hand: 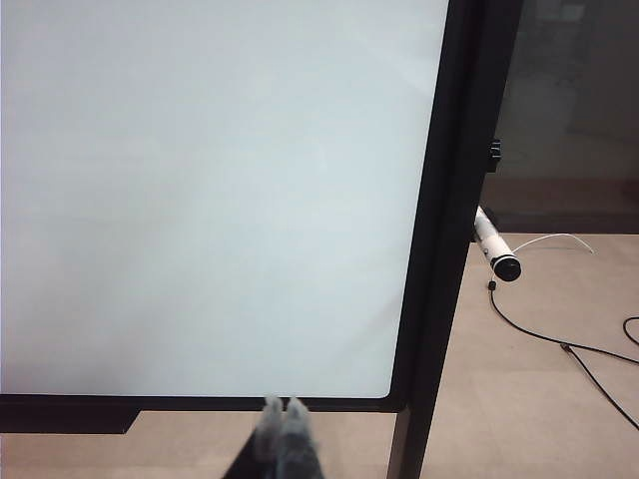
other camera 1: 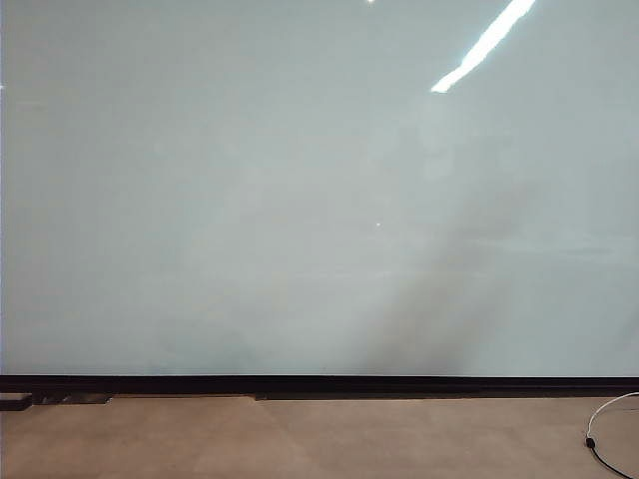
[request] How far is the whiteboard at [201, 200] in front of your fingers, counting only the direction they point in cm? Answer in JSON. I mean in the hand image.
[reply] {"result_cm": 21.7}
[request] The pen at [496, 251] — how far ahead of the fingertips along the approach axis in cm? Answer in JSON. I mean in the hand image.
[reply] {"result_cm": 17.7}
